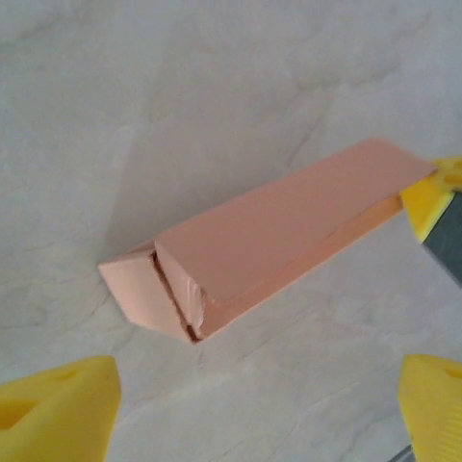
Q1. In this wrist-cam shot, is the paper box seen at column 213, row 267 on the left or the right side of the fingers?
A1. left

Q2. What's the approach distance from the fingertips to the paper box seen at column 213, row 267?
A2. ~1.9 inches

